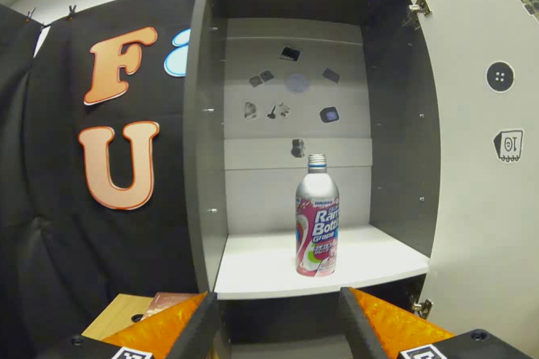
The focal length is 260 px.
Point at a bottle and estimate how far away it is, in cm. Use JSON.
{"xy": [318, 190], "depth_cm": 35.6}
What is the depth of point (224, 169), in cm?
57.6
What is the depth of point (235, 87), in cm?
59.7
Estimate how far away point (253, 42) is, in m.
0.590
